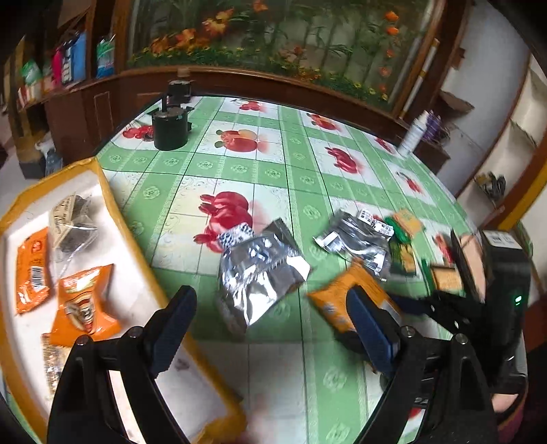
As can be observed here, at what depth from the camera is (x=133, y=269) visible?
0.513 ft

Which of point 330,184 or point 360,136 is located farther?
point 360,136

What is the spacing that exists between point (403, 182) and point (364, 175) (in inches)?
5.19

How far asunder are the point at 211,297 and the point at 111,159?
26.4cm

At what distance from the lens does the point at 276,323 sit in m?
0.166

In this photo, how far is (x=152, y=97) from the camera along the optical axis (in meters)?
0.890

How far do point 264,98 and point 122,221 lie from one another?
3.746 ft

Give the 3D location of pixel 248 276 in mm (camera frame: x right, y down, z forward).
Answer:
(-19, 37, 165)

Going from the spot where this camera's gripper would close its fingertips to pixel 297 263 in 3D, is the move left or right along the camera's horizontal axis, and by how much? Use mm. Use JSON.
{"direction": "right", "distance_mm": 23}

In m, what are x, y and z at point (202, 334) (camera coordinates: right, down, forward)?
(-0.055, 0.083, 0.146)

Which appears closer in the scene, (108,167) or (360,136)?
(108,167)

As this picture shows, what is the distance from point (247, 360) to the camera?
0.463ft

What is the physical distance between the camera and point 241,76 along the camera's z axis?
0.893 m

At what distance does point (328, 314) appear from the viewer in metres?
0.169

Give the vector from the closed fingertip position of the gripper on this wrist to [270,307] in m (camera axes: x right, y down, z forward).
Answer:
(-0.001, 0.029, 0.033)

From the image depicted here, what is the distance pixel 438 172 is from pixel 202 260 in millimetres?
1875

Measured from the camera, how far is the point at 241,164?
0.291 meters

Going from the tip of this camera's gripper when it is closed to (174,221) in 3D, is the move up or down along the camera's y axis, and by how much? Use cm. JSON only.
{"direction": "up", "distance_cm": 4.4}

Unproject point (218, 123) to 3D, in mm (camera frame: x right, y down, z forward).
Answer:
(-104, -207, 364)

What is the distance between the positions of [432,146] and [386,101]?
0.468 metres

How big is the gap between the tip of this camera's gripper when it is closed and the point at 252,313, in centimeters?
4.1

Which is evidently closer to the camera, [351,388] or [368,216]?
[351,388]

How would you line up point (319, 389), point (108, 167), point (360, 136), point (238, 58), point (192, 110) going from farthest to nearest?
point (238, 58) > point (360, 136) > point (192, 110) > point (108, 167) > point (319, 389)

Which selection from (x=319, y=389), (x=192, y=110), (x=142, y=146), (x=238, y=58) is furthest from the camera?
(x=238, y=58)

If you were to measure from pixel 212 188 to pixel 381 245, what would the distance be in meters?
0.212

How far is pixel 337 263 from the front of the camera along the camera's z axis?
0.726ft

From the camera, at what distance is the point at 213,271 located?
7.23 inches
